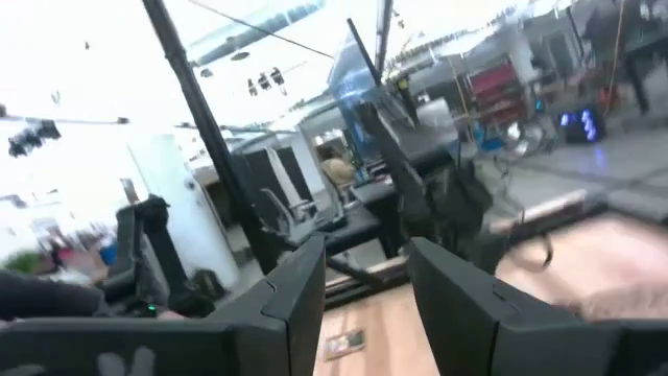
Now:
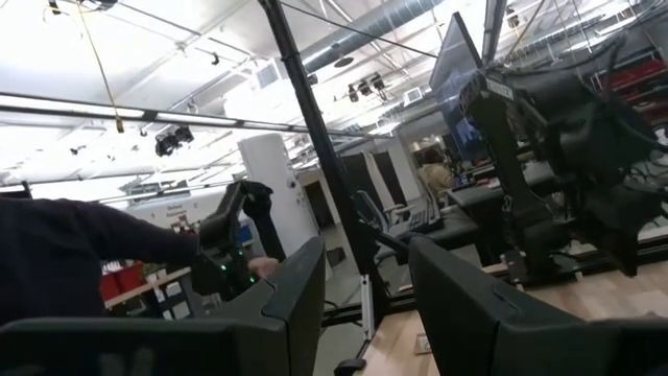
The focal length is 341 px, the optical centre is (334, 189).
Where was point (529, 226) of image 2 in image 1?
[421, 222]
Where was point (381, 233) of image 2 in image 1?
[287, 237]
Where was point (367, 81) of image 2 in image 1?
[267, 76]
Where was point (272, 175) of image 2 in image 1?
[168, 181]
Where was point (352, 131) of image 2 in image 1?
[254, 126]
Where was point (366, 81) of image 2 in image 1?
[266, 76]
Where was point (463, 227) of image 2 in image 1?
[366, 223]
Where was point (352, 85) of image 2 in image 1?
[251, 79]
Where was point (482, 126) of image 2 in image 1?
[374, 135]
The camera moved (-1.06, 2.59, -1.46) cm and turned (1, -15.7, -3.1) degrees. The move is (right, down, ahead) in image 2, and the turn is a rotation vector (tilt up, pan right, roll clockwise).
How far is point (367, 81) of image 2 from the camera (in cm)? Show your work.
Match in image 1: (267, 76)
Lens distortion: small
Corrected for the turn = (267, 76) rotated by (-1, 15.7, 3.1) degrees = (367, 83)
Disparity in y = 83 − 81 = 2 px, too small to triangulate
Depth ≈ 507.1 cm
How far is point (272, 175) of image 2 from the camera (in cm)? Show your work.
Match in image 1: (168, 181)
Lens distortion: small
Corrected for the turn = (168, 181) rotated by (-1, 15.7, 3.1) degrees = (273, 182)
Disparity in y = 182 − 175 = 7 px, too small to triangulate
Depth ≈ 430.3 cm
